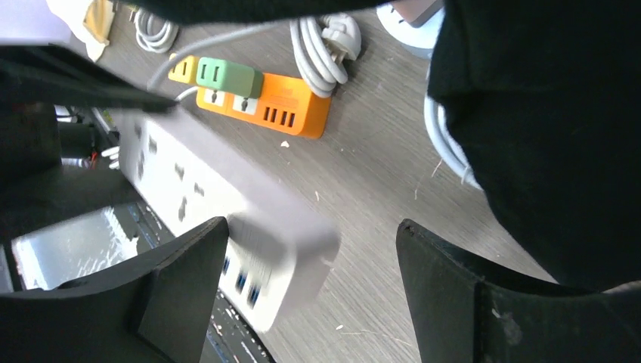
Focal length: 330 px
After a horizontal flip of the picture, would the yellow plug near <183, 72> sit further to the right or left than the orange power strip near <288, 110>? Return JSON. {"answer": "right"}
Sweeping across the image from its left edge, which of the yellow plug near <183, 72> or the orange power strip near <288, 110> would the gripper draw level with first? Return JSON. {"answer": "the yellow plug"}
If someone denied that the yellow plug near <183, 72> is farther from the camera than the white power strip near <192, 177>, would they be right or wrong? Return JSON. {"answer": "wrong"}
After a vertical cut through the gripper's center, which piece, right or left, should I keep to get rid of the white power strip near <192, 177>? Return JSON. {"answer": "right"}
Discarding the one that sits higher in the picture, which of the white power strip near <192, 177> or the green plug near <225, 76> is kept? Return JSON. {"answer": "the white power strip"}
